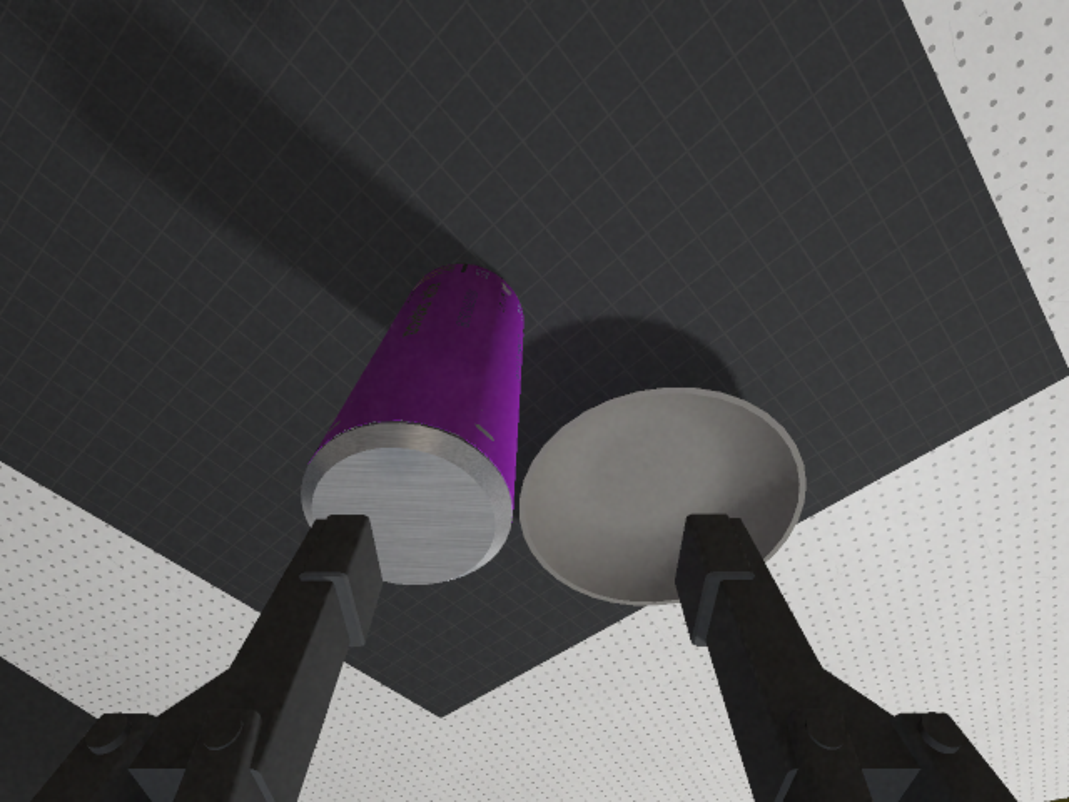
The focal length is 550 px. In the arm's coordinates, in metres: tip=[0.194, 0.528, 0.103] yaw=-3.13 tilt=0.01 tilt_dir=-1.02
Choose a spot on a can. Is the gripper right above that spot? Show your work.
Can: at (431, 431)
Spot straight below the gripper: (533, 297)
Gap right in the image ≈ -0.023 m
Gap up in the image ≈ 0.015 m (measured parallel to the ground, though from here the point appears below the landing spot)
Image right, in the arm's axes = (cos(yaw), sin(yaw)) = (cos(-3.13), sin(-3.13)) = (-1.000, -0.012)
Image up, in the arm's axes = (-sin(yaw), cos(yaw)) = (0.012, -1.000)
Move = gap right × image right + gap up × image up = -0.023 × (-1.000, -0.012) + 0.015 × (0.012, -1.000) = (0.023, -0.015) m
New position = tip + move = (0.194, 0.528) + (0.023, -0.015) = (0.217, 0.513) m
Distance to move = √(0.023² + (-0.015)²) = 0.027 m
Lined up (within 0.02 m)? 0.027 ≥ 0.02, so no
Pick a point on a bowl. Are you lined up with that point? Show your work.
Bowl: at (648, 485)
Spot straight below the gripper: (533, 297)
Gap right in the image ≈ 0.062 m
Gap up in the image ≈ -0.104 m
Image right, in the arm's axes = (cos(yaw), sin(yaw)) = (cos(-3.13), sin(-3.13)) = (-1.000, -0.012)
Image up, in the arm's axes = (-sin(yaw), cos(yaw)) = (0.012, -1.000)
Move = gap right × image right + gap up × image up = 0.062 × (-1.000, -0.012) + (-0.104) × (0.012, -1.000) = (-0.063, 0.103) m
New position = tip + move = (0.194, 0.528) + (-0.063, 0.103) = (0.131, 0.631) m
Distance to move = √((-0.063)² + 0.103²) = 0.121 m
Lined up (within 0.02 m)? 0.121 ≥ 0.02, so no
